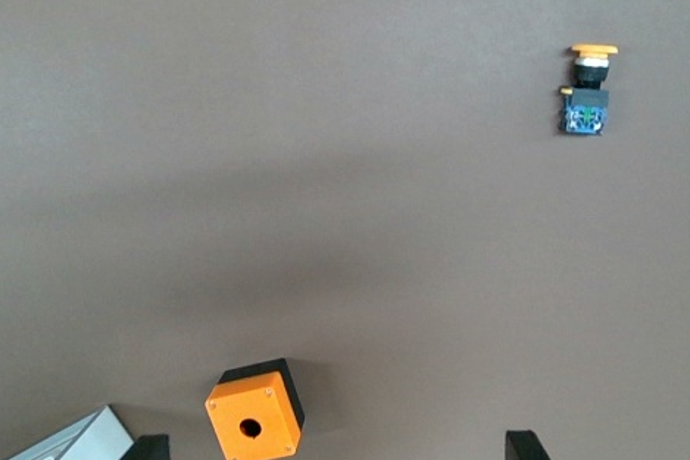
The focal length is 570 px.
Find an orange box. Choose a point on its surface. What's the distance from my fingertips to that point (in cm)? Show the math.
Where the fingertips would meet: at (338, 443), depth ~ 16.4 cm
Orange box: at (252, 406), depth ~ 55.6 cm
Forward = object depth - fingertip depth = 55.6 - 16.4 = 39.2 cm
Right of the fingertips ~ -11.0 cm
Down from the fingertips ~ 10.7 cm
Distance = sqrt(forward**2 + right**2 + down**2) = sqrt(39.2**2 + (-11.0)**2 + 10.7**2) = 42.1 cm
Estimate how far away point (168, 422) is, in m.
0.636
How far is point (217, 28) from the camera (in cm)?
52.8
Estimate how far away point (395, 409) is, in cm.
61.9
